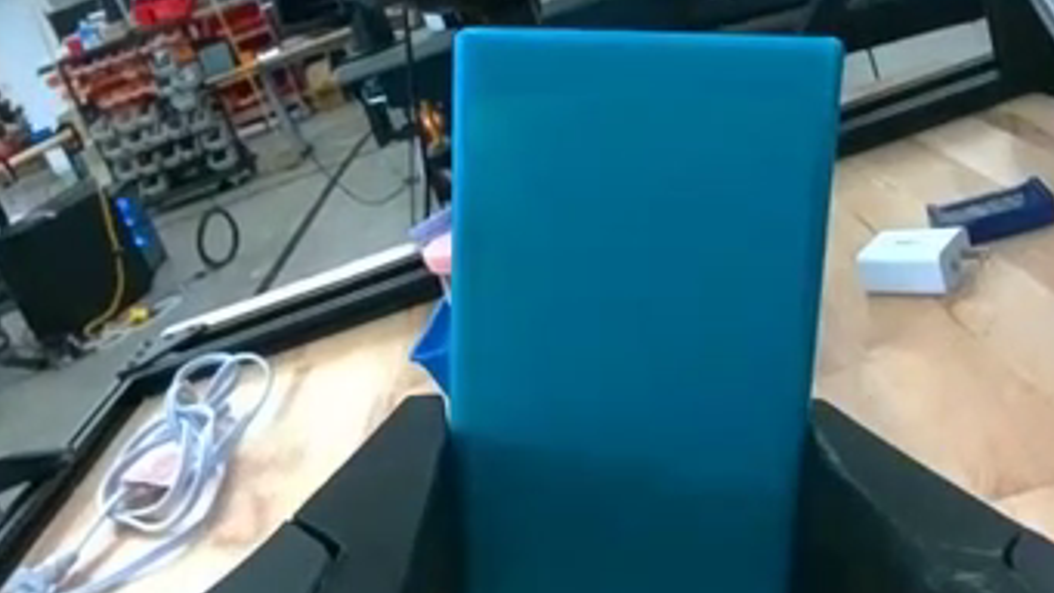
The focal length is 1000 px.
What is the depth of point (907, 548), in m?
0.074
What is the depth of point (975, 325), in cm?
46.3
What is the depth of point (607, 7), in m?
1.025
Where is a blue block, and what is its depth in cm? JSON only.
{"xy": [644, 137], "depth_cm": 8.8}
